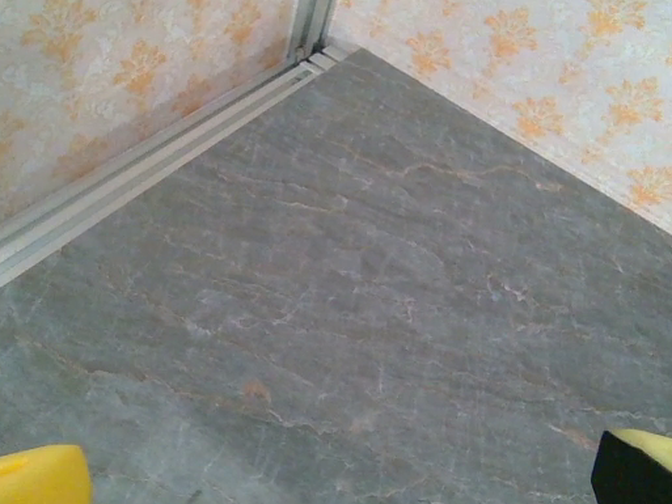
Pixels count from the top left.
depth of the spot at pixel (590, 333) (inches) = 17
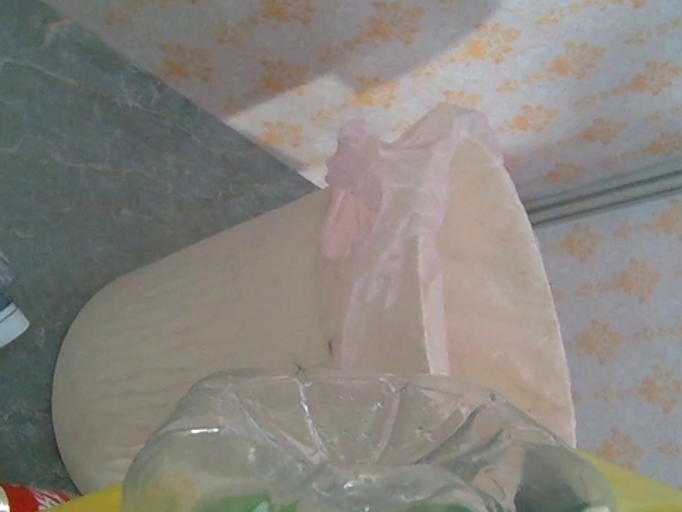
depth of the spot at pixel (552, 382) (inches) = 16
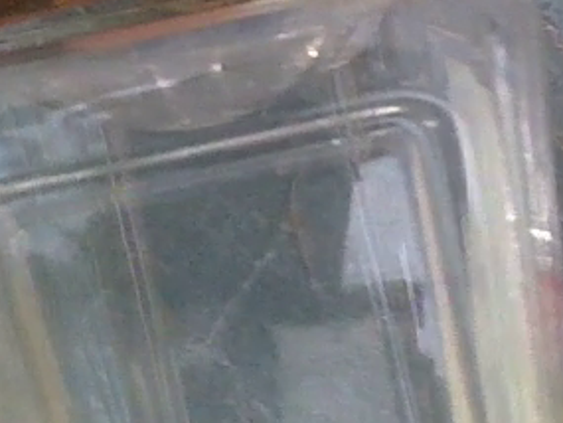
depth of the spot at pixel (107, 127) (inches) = 4
